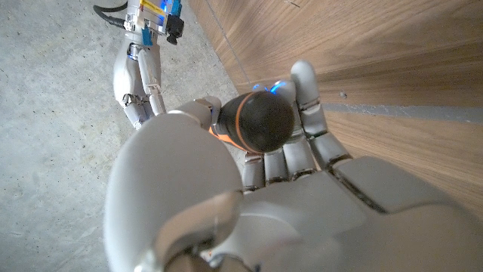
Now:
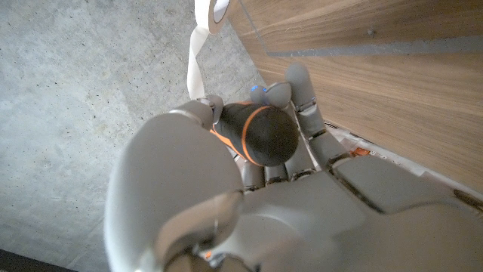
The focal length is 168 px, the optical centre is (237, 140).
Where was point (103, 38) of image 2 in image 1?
[109, 76]
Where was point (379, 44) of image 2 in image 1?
[351, 105]
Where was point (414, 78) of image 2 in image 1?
[383, 135]
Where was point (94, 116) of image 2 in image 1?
[84, 146]
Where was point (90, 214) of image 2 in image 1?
[51, 256]
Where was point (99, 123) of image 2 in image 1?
[87, 153]
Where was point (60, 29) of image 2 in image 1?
[71, 65]
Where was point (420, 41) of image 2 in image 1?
[382, 105]
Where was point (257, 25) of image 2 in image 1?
[250, 78]
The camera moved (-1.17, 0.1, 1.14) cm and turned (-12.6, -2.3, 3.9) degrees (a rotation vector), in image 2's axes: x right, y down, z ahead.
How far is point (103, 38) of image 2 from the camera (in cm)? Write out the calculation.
Same point in image 1: (109, 76)
Lens distortion: small, but non-square pixels can throw off triangulation
Depth by eye ≈ 67.2 cm
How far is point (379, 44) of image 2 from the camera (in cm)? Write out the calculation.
Same point in image 1: (351, 105)
Lens distortion: small, but non-square pixels can throw off triangulation
Depth by eye ≈ 26.9 cm
